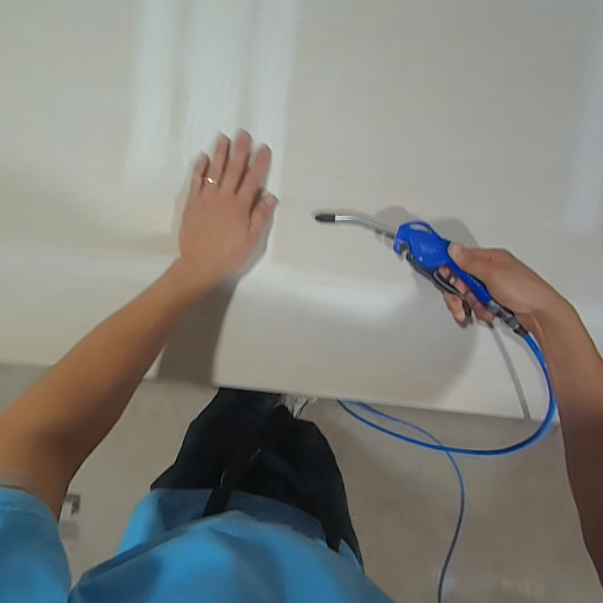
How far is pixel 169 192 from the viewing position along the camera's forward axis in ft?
1.709

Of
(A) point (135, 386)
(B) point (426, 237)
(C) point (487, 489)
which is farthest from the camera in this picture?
(C) point (487, 489)

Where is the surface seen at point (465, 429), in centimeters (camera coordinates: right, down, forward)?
(58.4, 45.5, 138.9)

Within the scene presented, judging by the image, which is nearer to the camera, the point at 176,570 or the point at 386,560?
the point at 176,570

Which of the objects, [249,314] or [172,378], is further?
[172,378]

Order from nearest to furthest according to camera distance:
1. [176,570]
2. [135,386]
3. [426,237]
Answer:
[176,570] → [135,386] → [426,237]

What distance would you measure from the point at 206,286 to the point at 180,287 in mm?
31

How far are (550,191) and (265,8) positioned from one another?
0.434 m

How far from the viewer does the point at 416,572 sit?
4.654 feet

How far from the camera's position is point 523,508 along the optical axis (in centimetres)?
147.7

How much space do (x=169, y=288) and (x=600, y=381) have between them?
45.3 centimetres

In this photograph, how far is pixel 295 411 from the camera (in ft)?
4.361

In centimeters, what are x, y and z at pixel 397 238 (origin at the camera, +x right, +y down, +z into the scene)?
(12.3, -8.0, 49.7)

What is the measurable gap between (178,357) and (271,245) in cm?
101.1

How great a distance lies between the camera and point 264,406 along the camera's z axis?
82.9cm

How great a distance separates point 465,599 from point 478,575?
4.45 inches

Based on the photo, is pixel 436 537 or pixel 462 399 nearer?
pixel 462 399

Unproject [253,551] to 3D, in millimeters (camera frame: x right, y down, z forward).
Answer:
(-39, 201, 313)

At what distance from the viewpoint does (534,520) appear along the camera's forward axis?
1.447 m

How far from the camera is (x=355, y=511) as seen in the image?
1.417 meters

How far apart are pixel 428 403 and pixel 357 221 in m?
0.276

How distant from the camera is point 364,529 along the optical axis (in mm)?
1408

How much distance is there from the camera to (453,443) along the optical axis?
1.418 m
